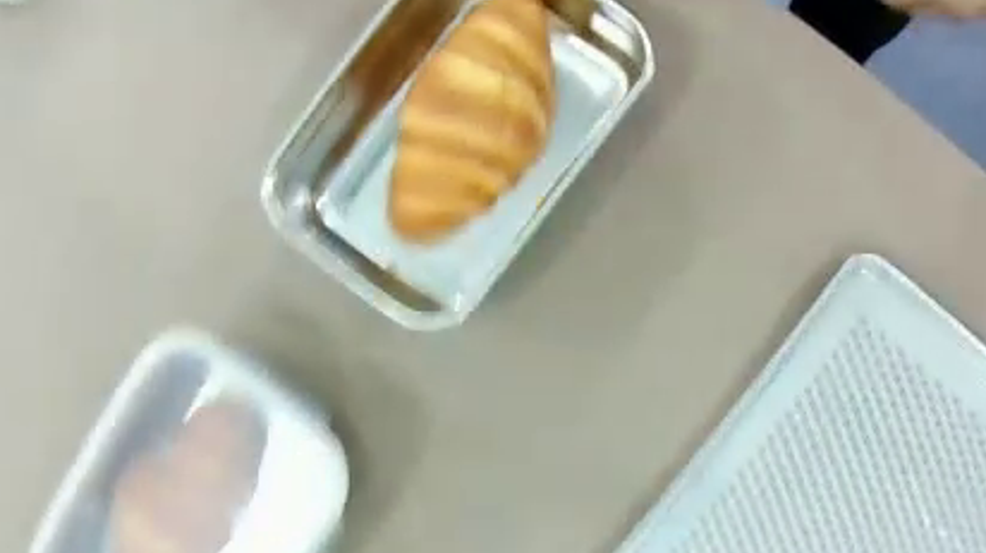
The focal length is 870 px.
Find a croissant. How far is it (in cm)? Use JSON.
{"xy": [475, 123], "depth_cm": 40.3}
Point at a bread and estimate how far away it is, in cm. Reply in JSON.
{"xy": [178, 501], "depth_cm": 44.1}
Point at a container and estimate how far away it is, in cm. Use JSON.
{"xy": [326, 178], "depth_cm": 44.2}
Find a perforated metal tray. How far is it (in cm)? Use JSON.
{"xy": [889, 501], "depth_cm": 44.5}
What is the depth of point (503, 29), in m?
0.402
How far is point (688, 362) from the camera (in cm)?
44.9
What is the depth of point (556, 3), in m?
0.417
